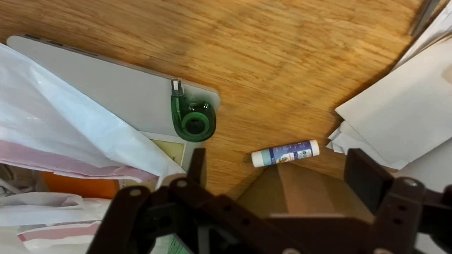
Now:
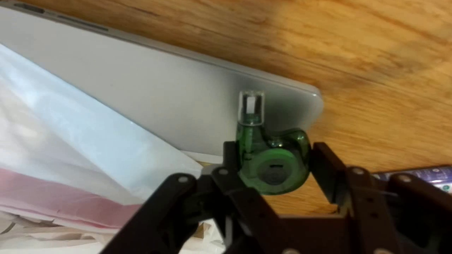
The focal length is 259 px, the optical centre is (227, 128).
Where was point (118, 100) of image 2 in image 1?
[100, 96]
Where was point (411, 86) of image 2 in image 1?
[266, 89]
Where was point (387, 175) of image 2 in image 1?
[275, 149]
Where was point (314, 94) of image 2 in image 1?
[215, 93]
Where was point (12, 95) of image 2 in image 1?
[32, 93]
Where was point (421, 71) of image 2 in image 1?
[268, 80]
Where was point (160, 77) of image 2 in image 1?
[127, 82]
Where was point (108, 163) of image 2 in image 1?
[92, 135]
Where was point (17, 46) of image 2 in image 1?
[44, 63]
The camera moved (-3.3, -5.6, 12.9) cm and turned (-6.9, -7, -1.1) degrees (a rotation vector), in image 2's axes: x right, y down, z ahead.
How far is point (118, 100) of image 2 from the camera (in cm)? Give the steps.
Same point in image 1: (100, 96)
Lens distortion: small
Corrected for the turn = (100, 96) rotated by (6.9, 7, 1.1) degrees = (136, 64)
Shift in y = 64 - 100 = -36 px
Pixels from centre = 64 - 128 = -64 px
Depth = (focal length · move down - pixels from centre · move ahead) / shift = (259 · (-5.6) - (-64) · 12.9) / (-36) = (-1450.4 - (-825.6)) / (-36) = -624.8 / (-36) = 17.4 cm
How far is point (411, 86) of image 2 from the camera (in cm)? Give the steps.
Same point in image 1: (266, 89)
Lens distortion: small
Corrected for the turn = (266, 89) rotated by (6.9, 7, 1.1) degrees = (302, 56)
Shift in x = 302 - 411 = -109 px
Pixels from centre = 302 - 227 = 75 px
Depth = (focal length · move right - pixels from centre · move ahead) / shift = (259 · (-3.3) - 75 · 12.9) / (-109) = (-854.7 - 967.5) / (-109) = -1822.2 / (-109) = 16.7 cm
